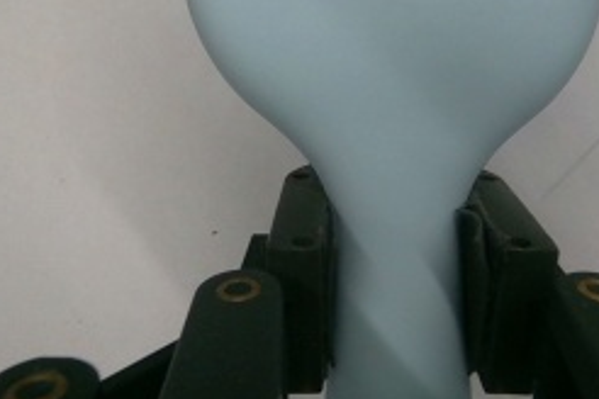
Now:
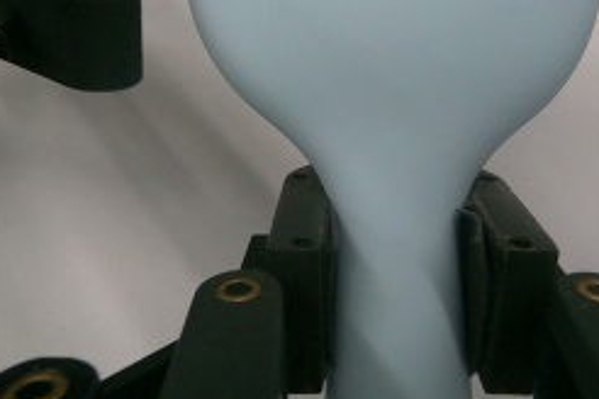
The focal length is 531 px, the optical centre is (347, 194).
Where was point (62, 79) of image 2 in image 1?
moved
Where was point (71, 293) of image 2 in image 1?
out of view
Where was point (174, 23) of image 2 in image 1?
out of view
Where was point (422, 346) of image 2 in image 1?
moved
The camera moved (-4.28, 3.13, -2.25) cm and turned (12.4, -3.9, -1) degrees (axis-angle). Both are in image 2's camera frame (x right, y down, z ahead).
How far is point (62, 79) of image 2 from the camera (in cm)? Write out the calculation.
Same point in image 1: it moved, so can't triangulate
Depth ≈ 9.7 cm
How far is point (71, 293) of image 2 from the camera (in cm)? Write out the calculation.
Same point in image 1: out of view, so can't triangulate
Depth ≈ 18.4 cm
